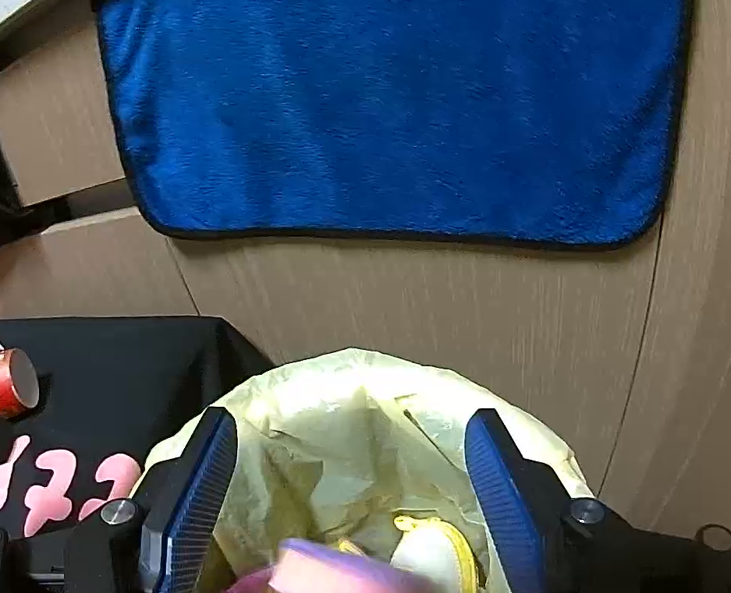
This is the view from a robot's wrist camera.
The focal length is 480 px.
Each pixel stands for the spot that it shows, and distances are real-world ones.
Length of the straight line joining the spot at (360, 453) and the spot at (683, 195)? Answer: about 26.6 centimeters
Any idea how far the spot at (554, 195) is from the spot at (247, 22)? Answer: about 21.1 centimeters
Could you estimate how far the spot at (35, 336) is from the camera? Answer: about 40.8 centimeters
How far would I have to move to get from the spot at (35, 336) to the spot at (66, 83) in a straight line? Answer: about 26.2 centimeters
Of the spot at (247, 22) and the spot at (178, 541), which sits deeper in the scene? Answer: the spot at (247, 22)
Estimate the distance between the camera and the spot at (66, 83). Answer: about 28.6 centimeters
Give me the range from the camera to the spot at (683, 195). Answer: about 25.8 centimeters
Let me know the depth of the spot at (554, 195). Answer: about 27.4 centimeters
